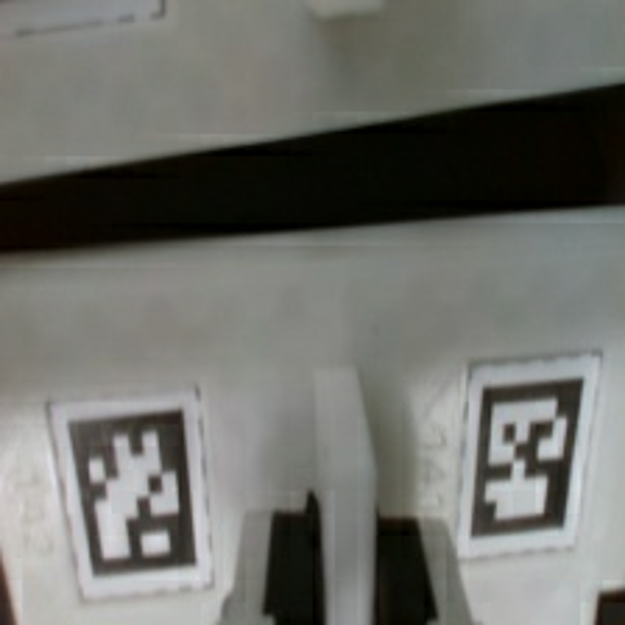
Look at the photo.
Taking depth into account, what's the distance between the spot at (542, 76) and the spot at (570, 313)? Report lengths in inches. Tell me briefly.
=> About 0.9 inches apart.
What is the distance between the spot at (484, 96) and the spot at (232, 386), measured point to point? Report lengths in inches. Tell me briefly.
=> My estimate is 2.0 inches.
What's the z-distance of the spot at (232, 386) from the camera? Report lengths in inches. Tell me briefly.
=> 2.9 inches.
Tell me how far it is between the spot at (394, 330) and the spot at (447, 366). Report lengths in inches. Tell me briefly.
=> My estimate is 0.4 inches.
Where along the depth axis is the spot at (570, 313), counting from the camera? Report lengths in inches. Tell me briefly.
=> 3.0 inches, roughly.
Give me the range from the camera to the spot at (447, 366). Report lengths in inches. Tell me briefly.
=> The spot at (447, 366) sits about 3.0 inches away.
